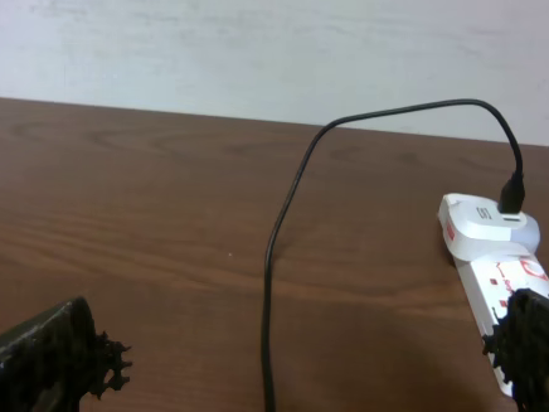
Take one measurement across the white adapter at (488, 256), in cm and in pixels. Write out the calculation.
Real span: about 6.6 cm
Endpoints: (458, 268), (539, 237)
Span in pixels = sqrt((539 - 458)^2 + (268 - 237)^2) = 87 px
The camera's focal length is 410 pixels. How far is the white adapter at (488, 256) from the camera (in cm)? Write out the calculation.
Distance = focal length * real span / span in pixels = 410 * 6.6 / 87 = 31.1 cm
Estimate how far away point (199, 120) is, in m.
0.606
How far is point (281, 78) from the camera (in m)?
0.590
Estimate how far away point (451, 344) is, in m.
0.289
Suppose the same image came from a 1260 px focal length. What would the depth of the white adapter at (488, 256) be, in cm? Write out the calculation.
Distance = focal length * real span / span in pixels = 1260 * 6.6 / 87 = 95.6 cm
